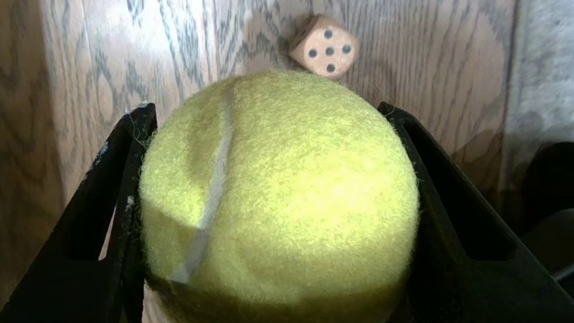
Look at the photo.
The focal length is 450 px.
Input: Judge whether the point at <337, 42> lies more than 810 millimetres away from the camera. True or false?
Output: False
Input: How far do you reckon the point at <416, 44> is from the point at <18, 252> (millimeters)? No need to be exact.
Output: 496 millimetres
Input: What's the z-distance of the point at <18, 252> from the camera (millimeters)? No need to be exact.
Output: 502 millimetres
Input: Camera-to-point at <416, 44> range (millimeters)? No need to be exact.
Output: 468 millimetres
